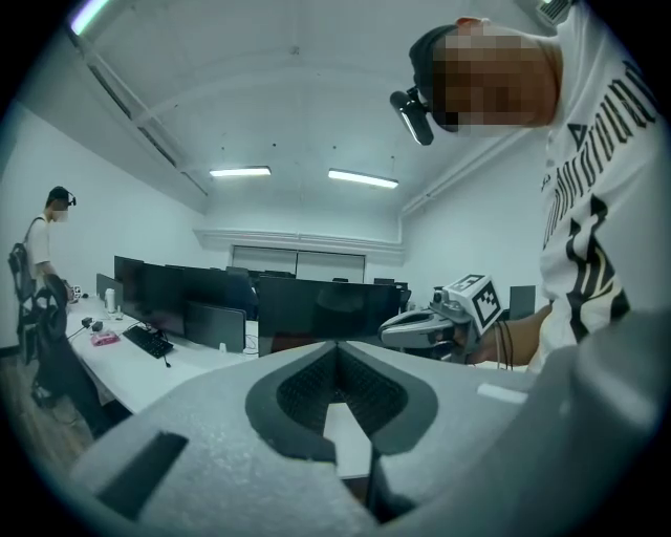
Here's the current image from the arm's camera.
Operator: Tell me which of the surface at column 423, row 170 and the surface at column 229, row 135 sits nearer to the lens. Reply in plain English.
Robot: The surface at column 229, row 135, by the look of it.
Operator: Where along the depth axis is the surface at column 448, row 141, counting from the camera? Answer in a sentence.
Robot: It's 6.0 ft away.
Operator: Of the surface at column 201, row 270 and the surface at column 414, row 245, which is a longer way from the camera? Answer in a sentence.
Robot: I think the surface at column 414, row 245.
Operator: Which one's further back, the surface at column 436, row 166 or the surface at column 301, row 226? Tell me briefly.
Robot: The surface at column 301, row 226, by depth.
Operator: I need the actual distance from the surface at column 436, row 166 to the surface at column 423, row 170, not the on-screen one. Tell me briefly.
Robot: Best guess: 0.9 ft.
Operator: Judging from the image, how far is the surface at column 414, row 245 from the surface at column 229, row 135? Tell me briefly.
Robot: 14.6 ft
